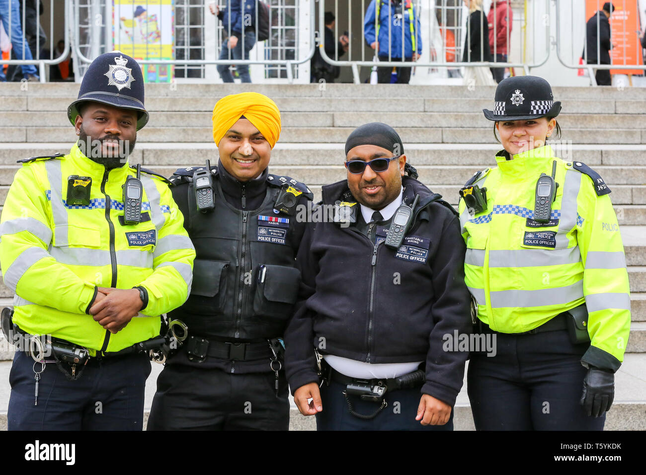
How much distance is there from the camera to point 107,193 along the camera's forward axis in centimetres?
299

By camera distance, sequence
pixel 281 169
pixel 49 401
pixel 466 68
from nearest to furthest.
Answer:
pixel 49 401, pixel 281 169, pixel 466 68

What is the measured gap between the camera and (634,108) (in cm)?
802

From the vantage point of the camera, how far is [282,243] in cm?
325

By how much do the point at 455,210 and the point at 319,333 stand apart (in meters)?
0.84

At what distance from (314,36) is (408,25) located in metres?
1.40

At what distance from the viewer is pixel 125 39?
31.9 feet

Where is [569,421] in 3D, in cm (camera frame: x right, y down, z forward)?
(102, 76, 289)

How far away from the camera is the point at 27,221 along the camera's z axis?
9.07ft

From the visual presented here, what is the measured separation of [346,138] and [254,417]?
4.61 meters

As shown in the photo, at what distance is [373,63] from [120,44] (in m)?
3.51

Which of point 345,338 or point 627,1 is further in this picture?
point 627,1

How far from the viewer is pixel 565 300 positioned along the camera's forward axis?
2947mm

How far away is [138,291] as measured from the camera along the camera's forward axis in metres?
2.83

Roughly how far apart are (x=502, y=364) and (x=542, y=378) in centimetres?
17

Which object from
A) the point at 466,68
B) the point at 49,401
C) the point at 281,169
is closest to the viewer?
the point at 49,401

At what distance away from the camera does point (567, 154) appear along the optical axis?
6.80m

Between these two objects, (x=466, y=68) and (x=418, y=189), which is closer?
(x=418, y=189)

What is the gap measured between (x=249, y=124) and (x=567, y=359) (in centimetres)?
175

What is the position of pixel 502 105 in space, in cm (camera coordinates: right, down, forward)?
(81, -60, 316)

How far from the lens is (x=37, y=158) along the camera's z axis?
9.58ft

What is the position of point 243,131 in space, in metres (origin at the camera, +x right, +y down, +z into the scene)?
(-0.37, -0.49, 3.24)
